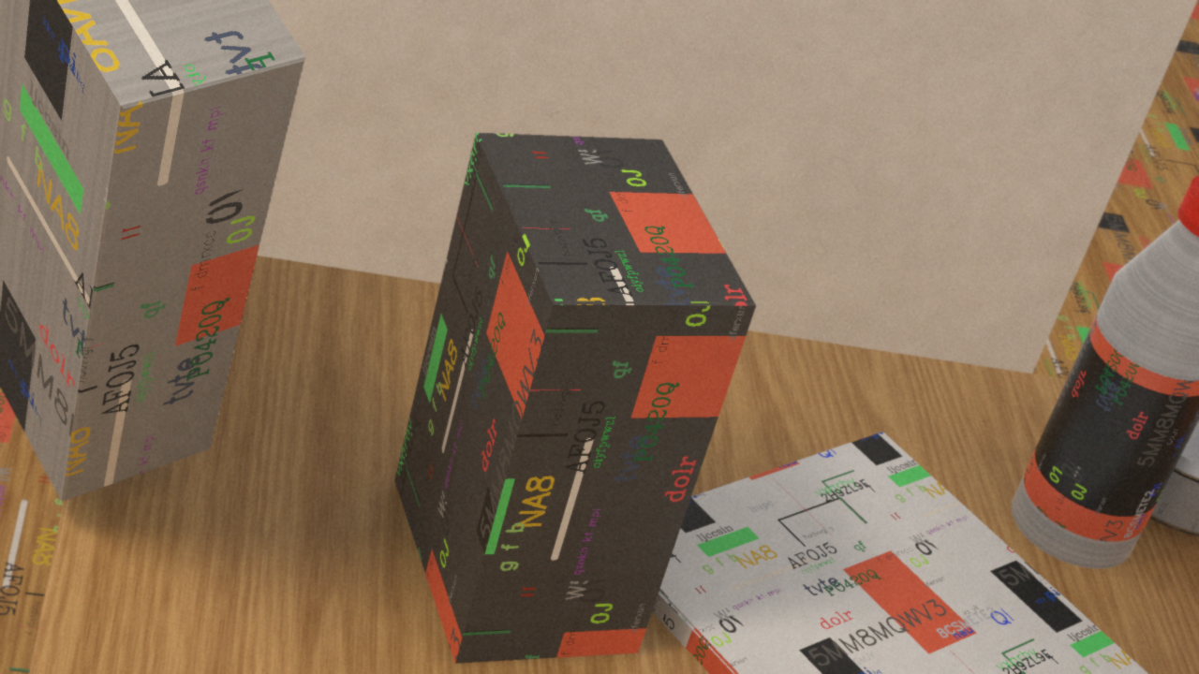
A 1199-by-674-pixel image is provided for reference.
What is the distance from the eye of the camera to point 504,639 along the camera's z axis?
2.468 ft

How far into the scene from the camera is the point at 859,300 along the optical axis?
140.5 cm

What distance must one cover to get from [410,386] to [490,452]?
0.160m

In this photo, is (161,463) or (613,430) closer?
(613,430)

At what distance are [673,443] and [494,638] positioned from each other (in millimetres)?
98

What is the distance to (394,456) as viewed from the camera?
834mm

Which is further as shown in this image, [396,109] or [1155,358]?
[396,109]

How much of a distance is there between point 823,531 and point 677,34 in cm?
50.6

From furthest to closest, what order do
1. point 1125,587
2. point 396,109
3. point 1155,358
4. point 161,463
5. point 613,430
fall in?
point 396,109 > point 1125,587 > point 1155,358 > point 161,463 > point 613,430

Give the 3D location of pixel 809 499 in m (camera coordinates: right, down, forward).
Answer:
(0.083, 0.064, 0.855)

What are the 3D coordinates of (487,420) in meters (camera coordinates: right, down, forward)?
(-0.037, 0.028, 0.720)

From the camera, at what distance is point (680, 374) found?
697 millimetres

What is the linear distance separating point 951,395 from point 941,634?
17.0 cm

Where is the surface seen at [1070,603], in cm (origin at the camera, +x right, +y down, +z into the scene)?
(18.2, 10.3, 84.2)

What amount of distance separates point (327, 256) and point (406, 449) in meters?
0.566

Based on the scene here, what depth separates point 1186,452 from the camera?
2.948 ft

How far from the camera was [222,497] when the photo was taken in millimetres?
793

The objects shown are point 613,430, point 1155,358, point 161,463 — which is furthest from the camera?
point 1155,358

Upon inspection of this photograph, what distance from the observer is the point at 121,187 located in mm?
621

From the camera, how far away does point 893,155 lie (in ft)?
4.393

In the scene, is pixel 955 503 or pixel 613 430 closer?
pixel 613 430

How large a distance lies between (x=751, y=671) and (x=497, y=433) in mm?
136

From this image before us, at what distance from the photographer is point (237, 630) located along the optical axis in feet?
2.435
